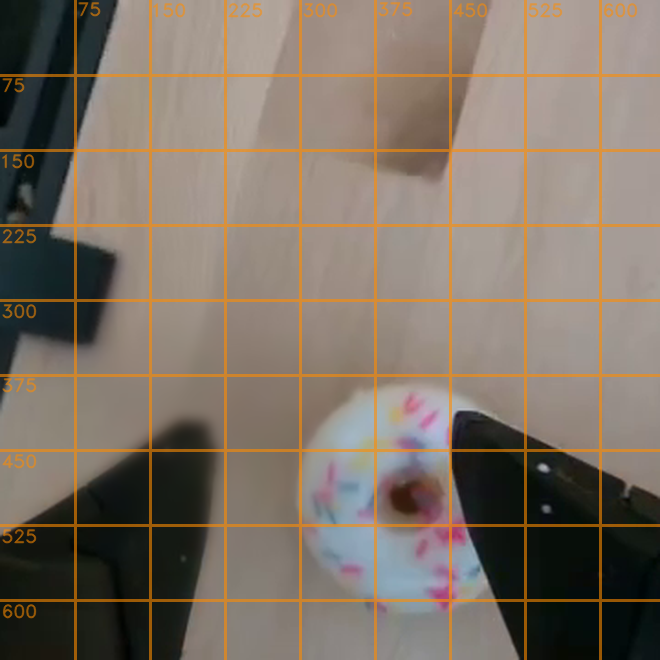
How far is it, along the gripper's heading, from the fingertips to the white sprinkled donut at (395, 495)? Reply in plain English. Along where the gripper points, the separation between its tips and the white sprinkled donut at (395, 495) is 12 millimetres.
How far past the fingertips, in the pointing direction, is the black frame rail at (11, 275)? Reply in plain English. The gripper's remaining advance to be level with the black frame rail at (11, 275) is 44 millimetres.
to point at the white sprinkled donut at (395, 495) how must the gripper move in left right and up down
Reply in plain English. The planar move that aligns the end effector with the white sprinkled donut at (395, 495) is 15 millimetres to the right and 22 millimetres down.
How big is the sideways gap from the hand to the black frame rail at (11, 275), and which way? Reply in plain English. Laterally, the black frame rail at (11, 275) lies away from the gripper tips by 76 millimetres to the left.
